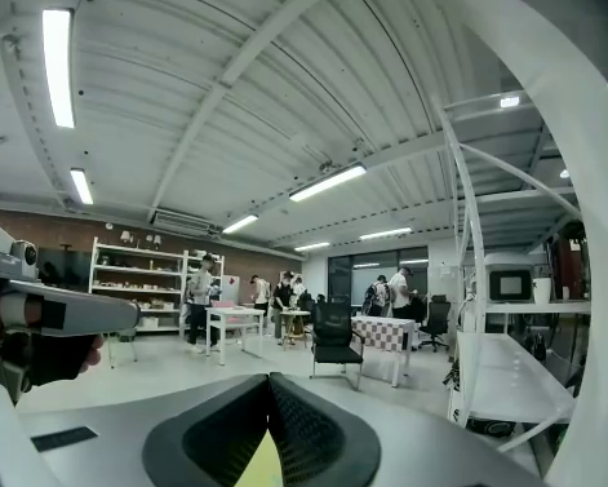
pixel (287,131) distance to camera = 2.19 meters.
pixel (380,377) z-depth = 2.10 meters.
pixel (182,333) depth from viewpoint = 3.42 meters.
pixel (426,282) depth estimate = 4.63 meters.
